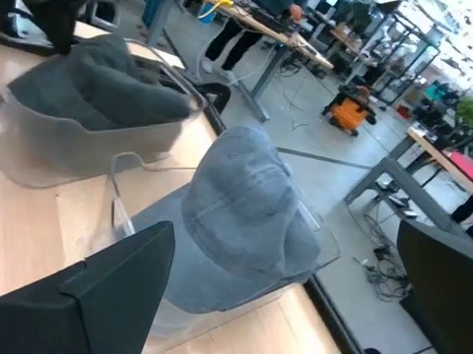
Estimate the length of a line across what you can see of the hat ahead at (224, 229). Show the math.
Real span ≈ 14.4 cm
Edges: (198, 166), (254, 299)
Span in the image = √((254 - 198)² + (299 - 166)²) = 144 px
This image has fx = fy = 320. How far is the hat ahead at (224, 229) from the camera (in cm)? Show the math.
Depth = focal length × real span / span in the image = 320 × 14.4 / 144 = 32.0 cm
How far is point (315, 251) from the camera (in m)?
0.328
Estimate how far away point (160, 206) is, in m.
0.331
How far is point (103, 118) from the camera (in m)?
0.360
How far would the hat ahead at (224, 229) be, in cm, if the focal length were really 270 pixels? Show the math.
Depth = focal length × real span / span in the image = 270 × 14.4 / 144 = 27.0 cm
